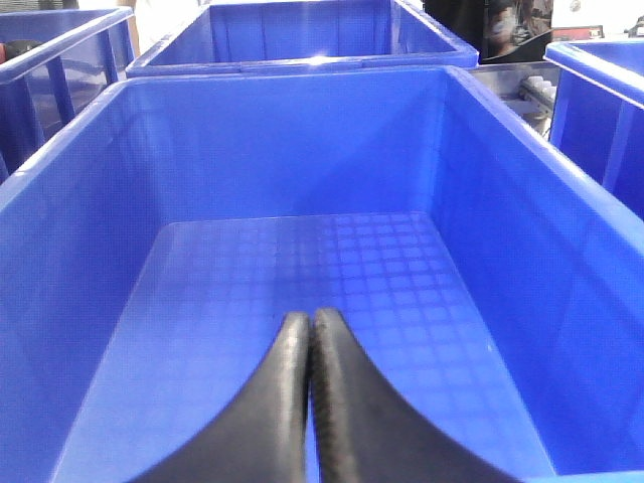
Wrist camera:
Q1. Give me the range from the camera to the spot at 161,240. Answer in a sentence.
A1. The spot at 161,240 sits about 523 millimeters away.

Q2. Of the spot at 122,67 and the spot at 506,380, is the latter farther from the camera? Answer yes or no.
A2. no

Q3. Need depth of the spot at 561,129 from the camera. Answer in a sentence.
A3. That's 527 millimeters.

